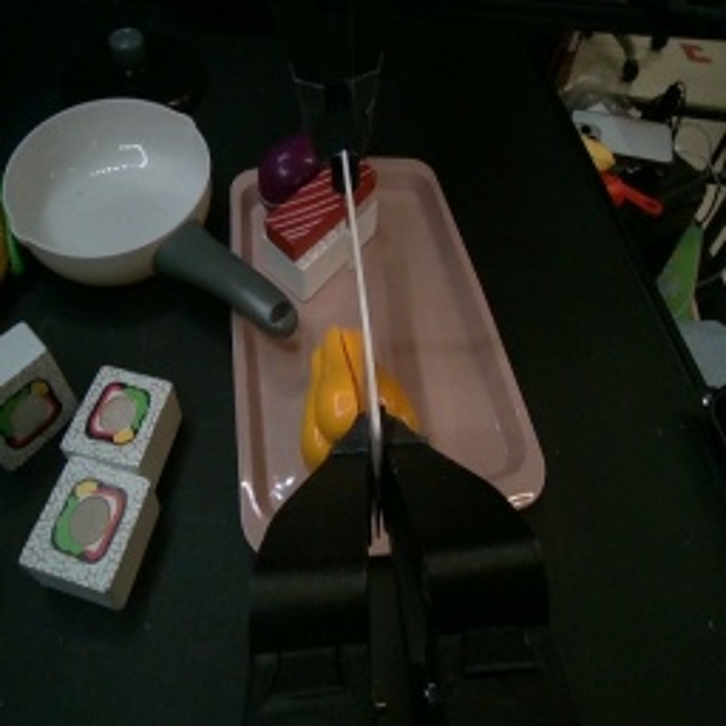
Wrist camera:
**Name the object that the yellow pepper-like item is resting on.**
The yellow pepper-like item is resting on a pink tray.

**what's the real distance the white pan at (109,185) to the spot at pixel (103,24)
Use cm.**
Looks like 21.2 cm.

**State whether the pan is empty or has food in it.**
The pan is empty.

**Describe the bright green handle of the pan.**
The pan's handle is grey, not green.

